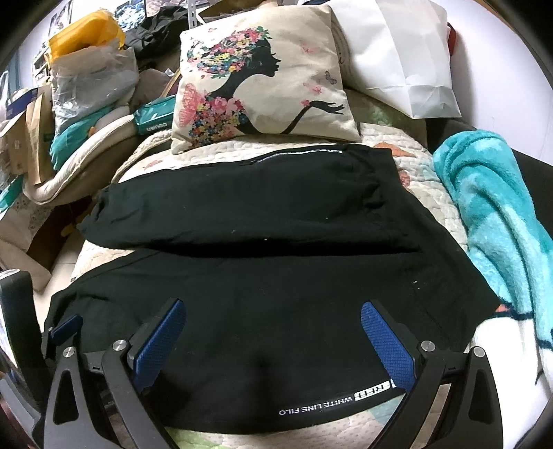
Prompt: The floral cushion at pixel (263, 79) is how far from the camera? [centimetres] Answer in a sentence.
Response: Its depth is about 29.0 centimeters.

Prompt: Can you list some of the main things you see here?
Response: Black garment, floral cushion, turquoise fluffy fabric, white bag, plastic bags

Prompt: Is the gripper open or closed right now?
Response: Open

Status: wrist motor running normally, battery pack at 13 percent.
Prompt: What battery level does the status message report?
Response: 13 percent

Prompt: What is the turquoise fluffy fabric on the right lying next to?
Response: The black garment

